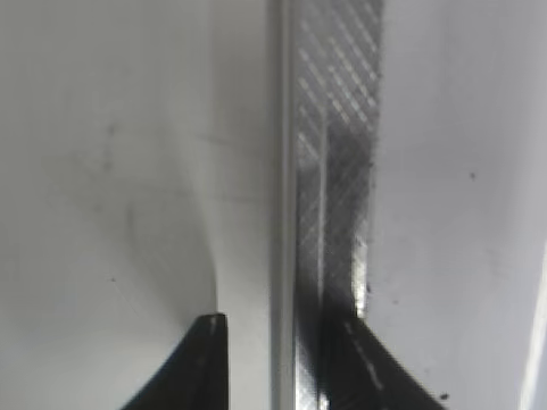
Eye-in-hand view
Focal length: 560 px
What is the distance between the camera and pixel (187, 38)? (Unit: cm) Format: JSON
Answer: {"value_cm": 10.2}
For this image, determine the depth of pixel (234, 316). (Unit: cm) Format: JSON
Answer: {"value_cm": 12.2}
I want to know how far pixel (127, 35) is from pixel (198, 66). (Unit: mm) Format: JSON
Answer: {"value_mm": 14}
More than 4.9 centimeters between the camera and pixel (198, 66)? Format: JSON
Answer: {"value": true}
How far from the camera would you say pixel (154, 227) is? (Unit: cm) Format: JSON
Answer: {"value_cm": 11.3}
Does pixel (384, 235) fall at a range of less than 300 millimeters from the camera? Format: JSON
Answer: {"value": true}
